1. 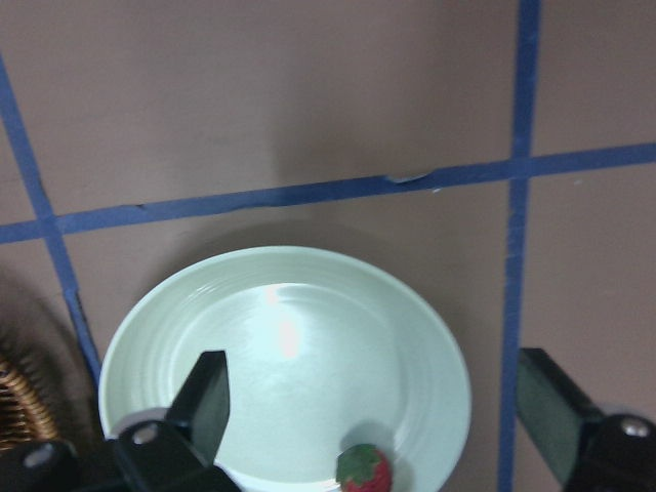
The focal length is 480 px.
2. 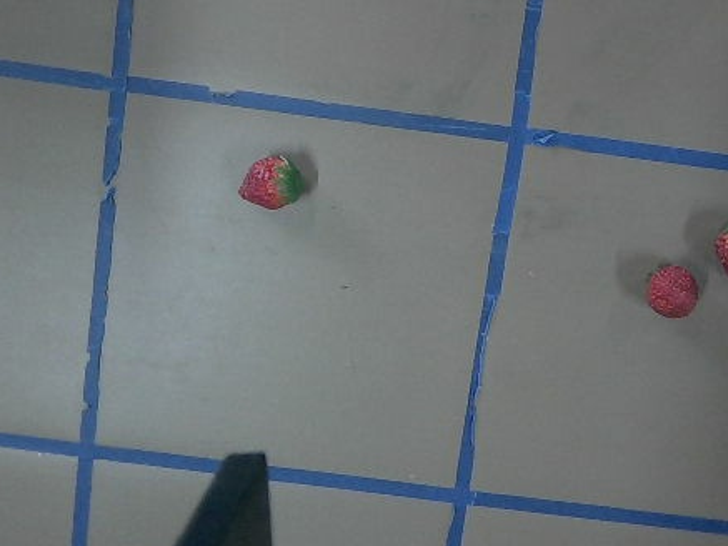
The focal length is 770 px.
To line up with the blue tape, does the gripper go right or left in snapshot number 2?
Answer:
left
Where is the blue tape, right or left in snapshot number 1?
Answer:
left
